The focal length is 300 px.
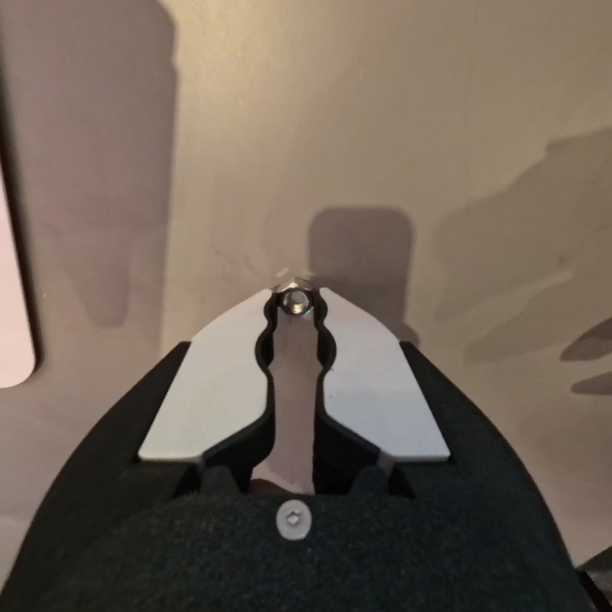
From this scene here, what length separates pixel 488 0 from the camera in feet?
0.34

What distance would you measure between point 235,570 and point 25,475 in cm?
26.5

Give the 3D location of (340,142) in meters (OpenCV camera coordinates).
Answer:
(0.014, -0.066, 0.121)

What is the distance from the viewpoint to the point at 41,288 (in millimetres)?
142

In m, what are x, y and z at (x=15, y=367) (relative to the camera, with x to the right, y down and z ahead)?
(-0.160, 0.034, 0.158)

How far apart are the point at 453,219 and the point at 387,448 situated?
0.369 ft

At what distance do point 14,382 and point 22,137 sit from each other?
13.1 cm

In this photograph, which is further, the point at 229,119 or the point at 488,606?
the point at 229,119

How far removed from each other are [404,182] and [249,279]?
0.269 ft

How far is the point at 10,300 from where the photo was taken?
5.52 inches

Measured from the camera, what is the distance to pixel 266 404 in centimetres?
7.3

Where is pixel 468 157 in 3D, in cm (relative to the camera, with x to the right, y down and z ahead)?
(6.7, -6.1, 12.6)

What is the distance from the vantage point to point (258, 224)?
0.13m

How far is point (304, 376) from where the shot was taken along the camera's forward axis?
0.574ft

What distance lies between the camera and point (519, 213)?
0.449 feet

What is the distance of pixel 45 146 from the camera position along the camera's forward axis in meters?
0.12

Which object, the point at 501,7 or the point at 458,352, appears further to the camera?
the point at 458,352

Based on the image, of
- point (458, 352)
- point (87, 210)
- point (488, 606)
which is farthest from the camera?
point (458, 352)

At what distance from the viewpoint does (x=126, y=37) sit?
10.3 cm

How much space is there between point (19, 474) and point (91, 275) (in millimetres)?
181

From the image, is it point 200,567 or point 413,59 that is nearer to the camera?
point 200,567

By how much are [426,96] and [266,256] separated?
89mm

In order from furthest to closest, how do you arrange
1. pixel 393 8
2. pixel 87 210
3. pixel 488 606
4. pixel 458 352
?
pixel 458 352, pixel 87 210, pixel 393 8, pixel 488 606
